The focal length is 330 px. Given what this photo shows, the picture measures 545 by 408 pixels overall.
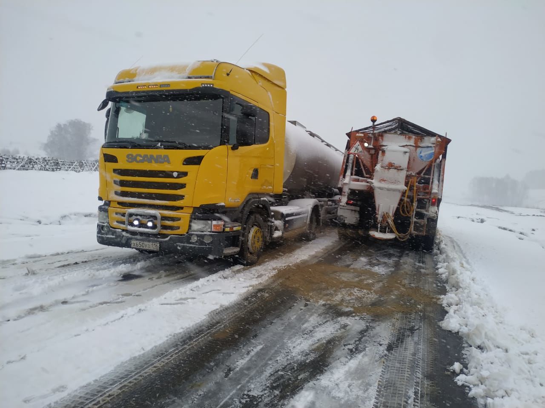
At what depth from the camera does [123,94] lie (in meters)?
5.56

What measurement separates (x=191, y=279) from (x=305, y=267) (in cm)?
227

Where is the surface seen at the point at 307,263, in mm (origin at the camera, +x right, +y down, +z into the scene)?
(716, 1235, 6832)

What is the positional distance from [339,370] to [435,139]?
7.42 metres

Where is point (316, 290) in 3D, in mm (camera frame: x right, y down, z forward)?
(691, 1364, 5238)

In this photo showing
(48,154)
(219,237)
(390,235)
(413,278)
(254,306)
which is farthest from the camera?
(48,154)

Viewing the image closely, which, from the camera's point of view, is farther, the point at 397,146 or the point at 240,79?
the point at 397,146

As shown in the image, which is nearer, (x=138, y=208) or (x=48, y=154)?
(x=138, y=208)

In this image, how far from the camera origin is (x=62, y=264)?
5750mm

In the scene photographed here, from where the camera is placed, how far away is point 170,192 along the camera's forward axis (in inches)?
201

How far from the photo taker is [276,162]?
709 cm

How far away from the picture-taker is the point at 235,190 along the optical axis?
565cm

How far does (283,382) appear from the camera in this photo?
2.84m

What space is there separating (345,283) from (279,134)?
3.45 metres

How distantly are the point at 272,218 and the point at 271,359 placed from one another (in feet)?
13.0

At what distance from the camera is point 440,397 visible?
2762mm

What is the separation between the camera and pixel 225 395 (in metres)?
2.65

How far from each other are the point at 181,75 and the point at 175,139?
3.55 feet

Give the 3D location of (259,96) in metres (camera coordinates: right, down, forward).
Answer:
(-0.25, -2.09, 6.41)

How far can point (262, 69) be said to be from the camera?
676cm

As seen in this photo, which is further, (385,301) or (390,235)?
(390,235)

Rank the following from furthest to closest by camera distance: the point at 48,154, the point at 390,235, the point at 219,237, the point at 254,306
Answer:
1. the point at 48,154
2. the point at 390,235
3. the point at 219,237
4. the point at 254,306

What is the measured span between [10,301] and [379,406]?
4320mm
